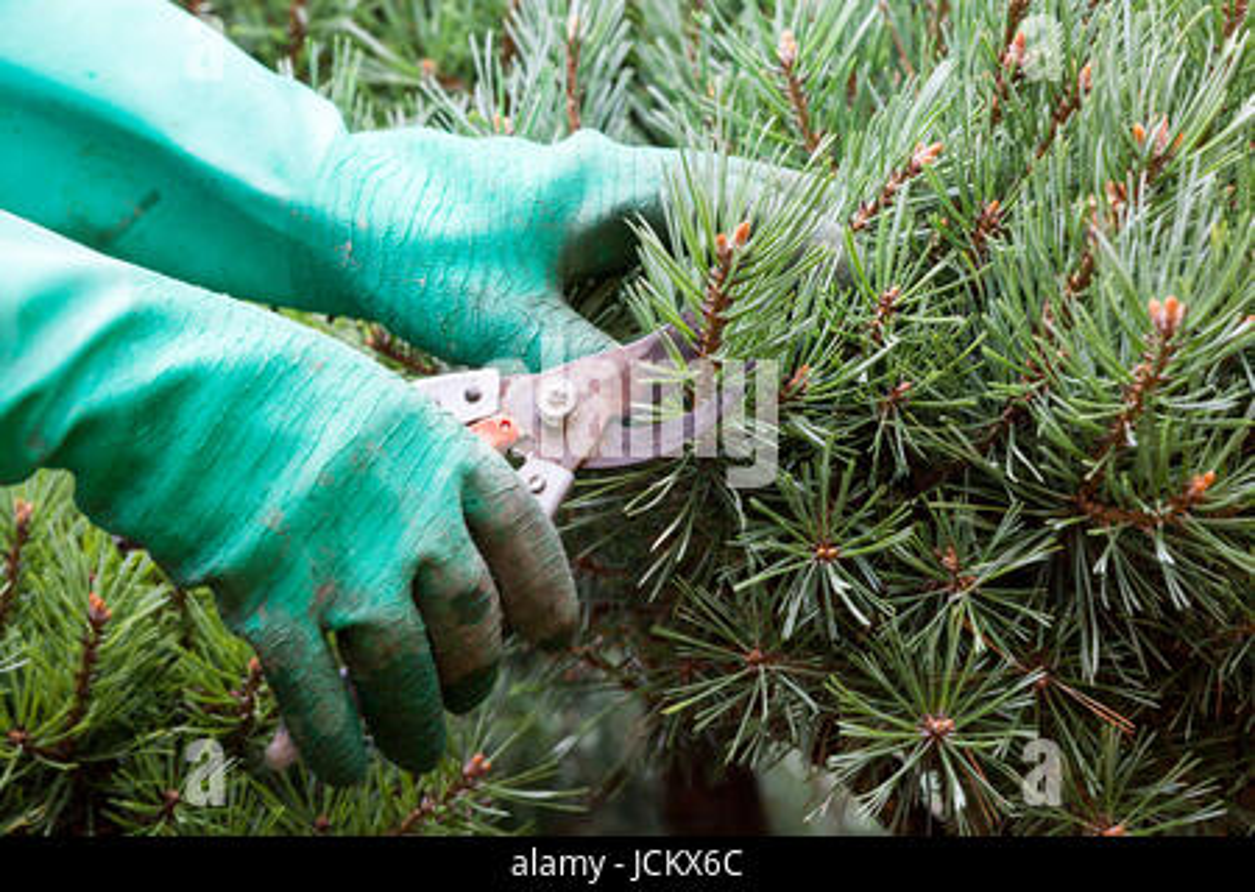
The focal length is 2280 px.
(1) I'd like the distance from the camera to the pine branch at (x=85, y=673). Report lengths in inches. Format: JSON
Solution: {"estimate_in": 38.6}
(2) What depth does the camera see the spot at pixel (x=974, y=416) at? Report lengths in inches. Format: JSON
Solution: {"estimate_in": 34.7}
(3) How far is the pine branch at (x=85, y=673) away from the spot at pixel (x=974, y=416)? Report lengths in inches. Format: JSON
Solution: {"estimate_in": 15.6}
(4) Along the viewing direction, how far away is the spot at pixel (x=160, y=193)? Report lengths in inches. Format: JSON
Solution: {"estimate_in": 40.0}
